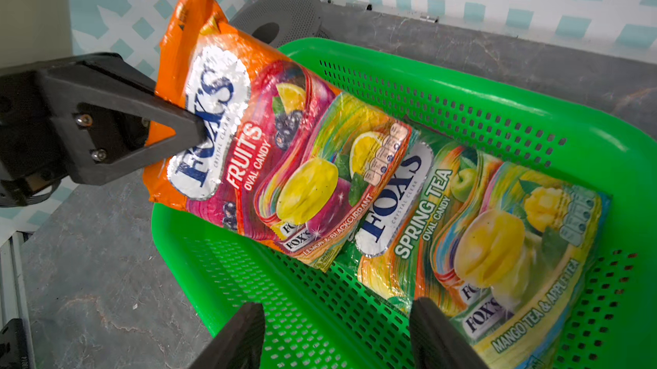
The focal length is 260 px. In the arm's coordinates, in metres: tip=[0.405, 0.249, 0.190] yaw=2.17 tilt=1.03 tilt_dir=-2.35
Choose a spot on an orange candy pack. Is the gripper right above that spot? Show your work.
Orange candy pack: pixel (291, 167)
Where the gripper would land: (395, 334)
Offset right in the image ≈ -0.041 m
Offset up in the image ≈ 0.086 m
Image right, in the arm's axes = (cos(yaw), sin(yaw)) = (cos(2.17), sin(2.17)) = (-0.564, 0.826)
Image up, in the arm's axes = (-sin(yaw), cos(yaw)) = (-0.826, -0.564)
Move = offset right · image right + offset up · image up = -0.041 · (-0.564, 0.826) + 0.086 · (-0.826, -0.564) = (-0.048, -0.082) m
Target = tip + move = (0.405, 0.249) + (-0.048, -0.082) = (0.357, 0.167) m
Distance to move = √((-0.048)² + (-0.082)²) = 0.095 m
Lined up (within 0.02 m)? 0.095 ≥ 0.02, so no
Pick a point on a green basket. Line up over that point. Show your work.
Green basket: pixel (338, 363)
Where the gripper would land: (395, 334)
Offset right in the image ≈ -0.045 m
Offset up in the image ≈ -0.020 m
Image right, in the arm's axes = (cos(yaw), sin(yaw)) = (cos(2.17), sin(2.17)) = (-0.564, 0.826)
Image up, in the arm's axes = (-sin(yaw), cos(yaw)) = (-0.826, -0.564)
Move = offset right · image right + offset up · image up = -0.045 · (-0.564, 0.826) + (-0.020) · (-0.826, -0.564) = (0.042, -0.026) m
Target = tip + move = (0.405, 0.249) + (0.042, -0.026) = (0.447, 0.223) m
Distance to move = √(0.042² + (-0.026)²) = 0.049 m
Lined up already (within 0.02 m)? 0.049 ≥ 0.02, so no
